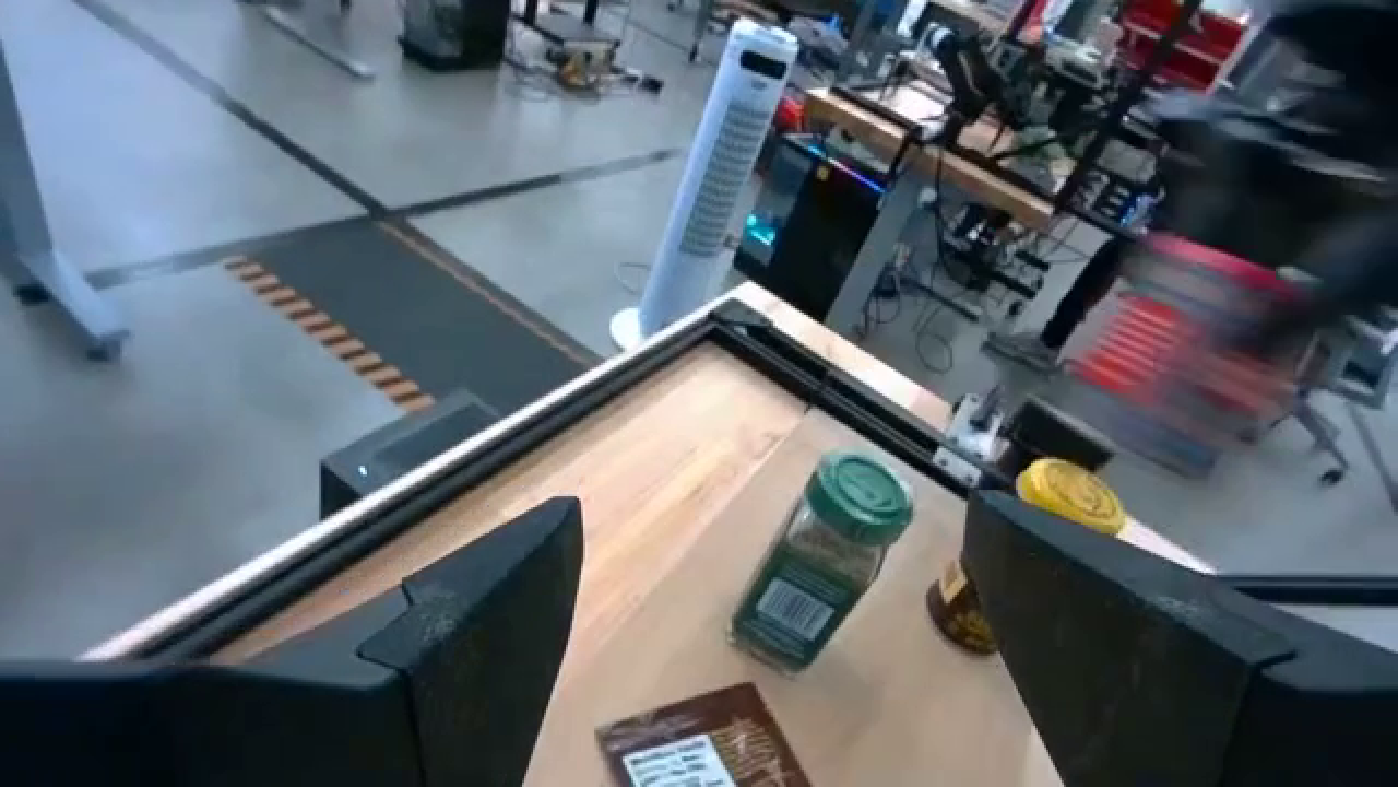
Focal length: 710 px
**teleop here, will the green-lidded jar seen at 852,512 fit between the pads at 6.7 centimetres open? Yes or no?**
yes

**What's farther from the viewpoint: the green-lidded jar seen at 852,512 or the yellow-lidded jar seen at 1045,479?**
the yellow-lidded jar

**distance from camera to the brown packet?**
29.4 centimetres

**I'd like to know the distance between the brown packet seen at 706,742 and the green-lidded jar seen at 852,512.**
11.5 centimetres

